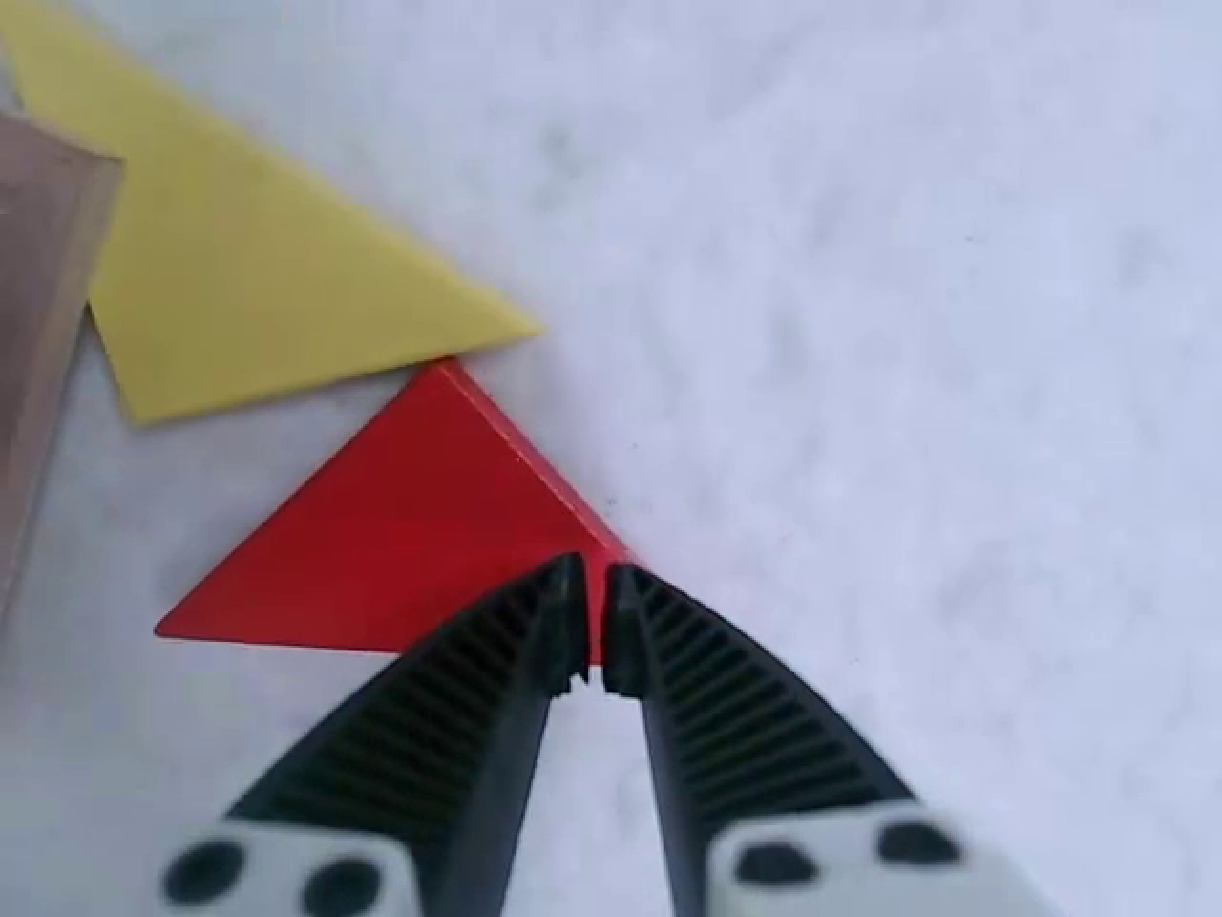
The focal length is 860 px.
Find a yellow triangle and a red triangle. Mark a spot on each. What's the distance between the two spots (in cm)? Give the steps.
Yellow triangle: pixel (249, 285), depth: about 13.4 cm
Red triangle: pixel (440, 505), depth: about 13.9 cm
Gap in the image plane: about 4.5 cm
Depth gap = 13.9 - 13.4 = 0.5 cm
Total distance = sqrt(gap in the image plane^2 + depth gap^2) = sqrt(4.5^2 + 0.5^2) = 4.5 cm
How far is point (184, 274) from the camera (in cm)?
13.4
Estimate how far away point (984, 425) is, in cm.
14.1
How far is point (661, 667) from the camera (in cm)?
10.6
